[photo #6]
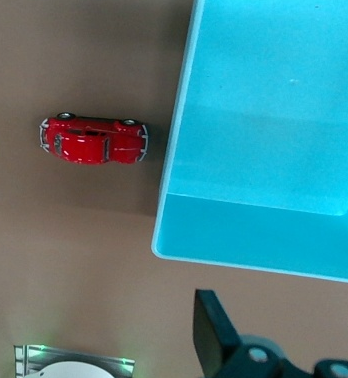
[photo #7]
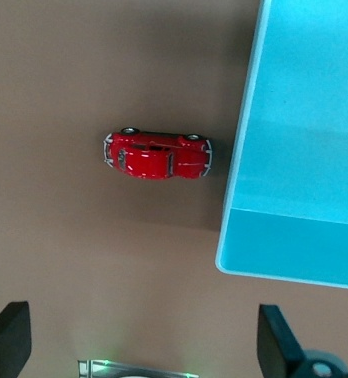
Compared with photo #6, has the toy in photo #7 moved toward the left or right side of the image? Right
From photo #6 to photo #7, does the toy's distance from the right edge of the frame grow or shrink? Shrink
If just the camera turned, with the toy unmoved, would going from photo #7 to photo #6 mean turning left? No
